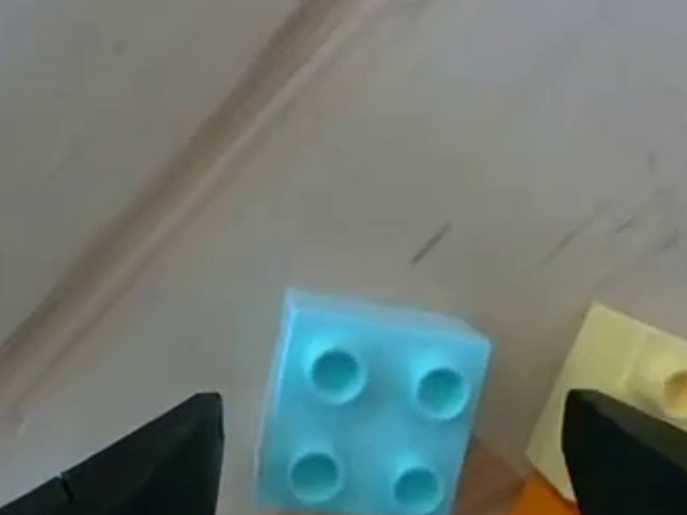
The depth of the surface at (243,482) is 12.0 centimeters.
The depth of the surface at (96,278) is 11.2 centimeters.
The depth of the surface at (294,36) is 11.2 centimeters.
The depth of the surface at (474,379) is 10.1 centimeters.
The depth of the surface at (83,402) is 11.5 centimeters.
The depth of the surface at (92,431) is 11.6 centimeters.
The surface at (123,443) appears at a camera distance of 8.3 centimeters.
